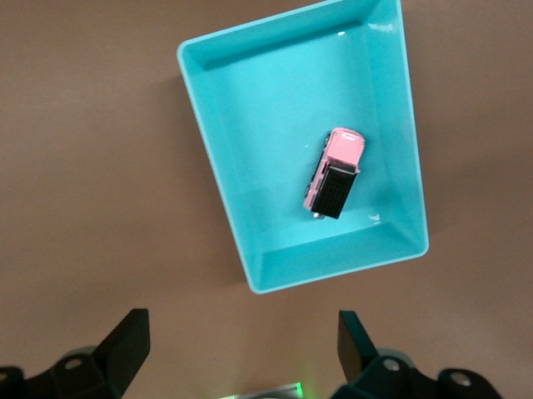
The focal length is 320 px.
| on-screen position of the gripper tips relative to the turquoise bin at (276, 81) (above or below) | below |
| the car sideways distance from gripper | right 0.103 metres |
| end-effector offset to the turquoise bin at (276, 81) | right 0.025 metres; up 0.190 metres; forward 0.299 metres |
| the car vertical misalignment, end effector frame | up 0.072 metres |
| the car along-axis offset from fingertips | 0.266 metres |
